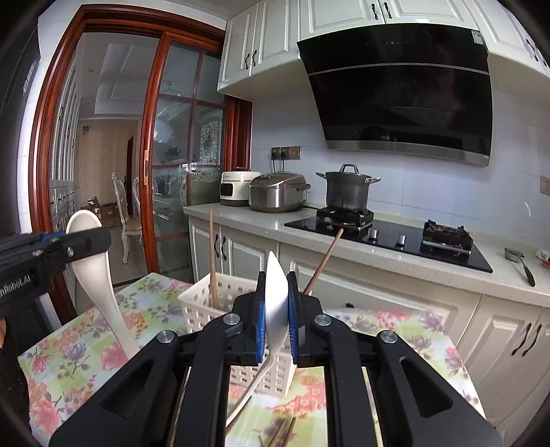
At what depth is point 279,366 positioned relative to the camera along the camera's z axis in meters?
0.210

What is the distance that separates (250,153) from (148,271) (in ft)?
3.934

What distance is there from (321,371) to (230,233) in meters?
0.816

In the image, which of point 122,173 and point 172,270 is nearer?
point 172,270

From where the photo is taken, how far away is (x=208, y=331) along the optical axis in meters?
0.071

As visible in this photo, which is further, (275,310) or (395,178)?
(395,178)

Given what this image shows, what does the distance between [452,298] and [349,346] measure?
2.025ft

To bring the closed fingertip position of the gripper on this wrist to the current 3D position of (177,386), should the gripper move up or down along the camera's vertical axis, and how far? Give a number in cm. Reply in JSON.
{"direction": "down", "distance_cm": 2.1}

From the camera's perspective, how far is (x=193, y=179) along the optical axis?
1.473 meters

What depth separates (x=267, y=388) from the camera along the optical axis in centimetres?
23.1

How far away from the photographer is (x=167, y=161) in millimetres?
1270

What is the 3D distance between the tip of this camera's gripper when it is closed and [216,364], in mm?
77

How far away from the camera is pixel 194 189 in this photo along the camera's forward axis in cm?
149.4

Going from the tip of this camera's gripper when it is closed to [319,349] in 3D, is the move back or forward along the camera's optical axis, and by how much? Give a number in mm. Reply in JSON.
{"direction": "back", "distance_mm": 61}

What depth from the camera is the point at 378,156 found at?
1.019 meters

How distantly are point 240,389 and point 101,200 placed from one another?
598.7 cm

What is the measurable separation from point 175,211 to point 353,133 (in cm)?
126.4

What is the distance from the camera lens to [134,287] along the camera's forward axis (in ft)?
1.557

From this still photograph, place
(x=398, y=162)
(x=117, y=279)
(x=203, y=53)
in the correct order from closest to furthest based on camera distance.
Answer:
(x=398, y=162) → (x=203, y=53) → (x=117, y=279)

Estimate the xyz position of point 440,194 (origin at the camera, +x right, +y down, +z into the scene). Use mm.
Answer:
(837, -165, 832)

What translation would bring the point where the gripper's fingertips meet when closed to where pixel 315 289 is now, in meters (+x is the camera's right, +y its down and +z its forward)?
(0.142, 0.188, 0.610)

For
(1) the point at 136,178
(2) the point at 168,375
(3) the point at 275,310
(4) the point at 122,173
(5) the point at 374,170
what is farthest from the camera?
(4) the point at 122,173

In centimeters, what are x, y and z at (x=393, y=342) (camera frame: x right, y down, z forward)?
(4.4, 4.3, 6.1)

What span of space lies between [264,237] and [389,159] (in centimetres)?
78.2

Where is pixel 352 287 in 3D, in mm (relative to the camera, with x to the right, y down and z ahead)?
(248, 196, 645)

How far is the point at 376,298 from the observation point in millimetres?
589
